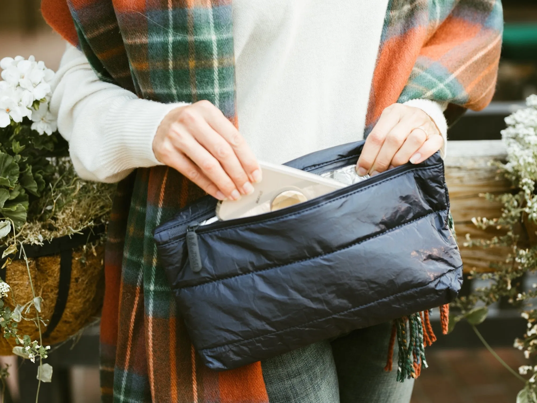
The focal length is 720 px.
- Check whether the width of the ribbed sweater cuff at (133, 132) is under 100 mm. Reply YES or NO.
- YES
- Roughly how far is the navy puffer purse at (316, 264) from the ribbed sweater cuff at (133, 132) in the actual scene?
- 193 mm
- In the real world, how long is the navy puffer purse at (316, 264)?
- 242 mm
- Say the depth of the ribbed sweater cuff at (133, 132).
- 620 mm
- From this vantage point, how far off is the navy puffer purse at (316, 264)?
- 613 mm
